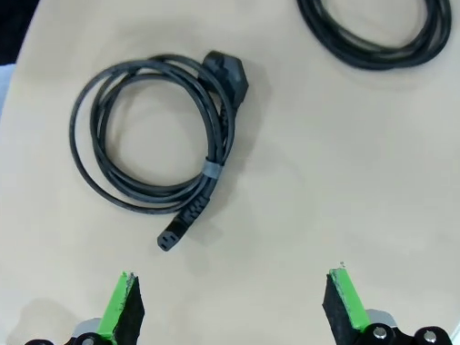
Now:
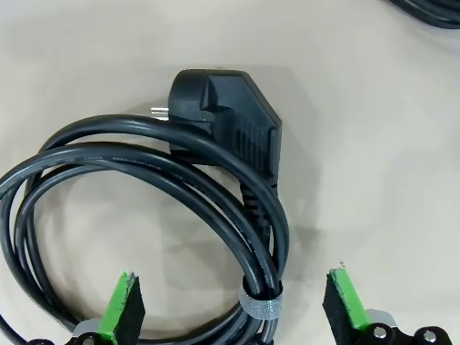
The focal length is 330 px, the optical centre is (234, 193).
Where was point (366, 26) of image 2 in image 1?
[311, 58]
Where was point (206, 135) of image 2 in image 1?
[214, 75]
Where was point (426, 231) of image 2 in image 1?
[319, 179]
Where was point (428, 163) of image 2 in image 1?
[327, 138]
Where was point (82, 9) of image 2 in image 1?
[183, 10]
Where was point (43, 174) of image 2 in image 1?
[132, 77]
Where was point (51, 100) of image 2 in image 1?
[152, 45]
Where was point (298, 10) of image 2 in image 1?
[279, 42]
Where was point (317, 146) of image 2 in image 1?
[266, 107]
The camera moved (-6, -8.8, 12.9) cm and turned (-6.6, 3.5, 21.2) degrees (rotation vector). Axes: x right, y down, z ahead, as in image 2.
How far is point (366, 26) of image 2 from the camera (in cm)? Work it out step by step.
Match in image 1: (311, 58)
Lens distortion: too large to triangulate
Depth by eye ≈ 12.5 cm
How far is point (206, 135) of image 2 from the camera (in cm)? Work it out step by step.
Match in image 1: (214, 75)
Lens distortion: too large to triangulate
Depth by eye ≈ 11.0 cm
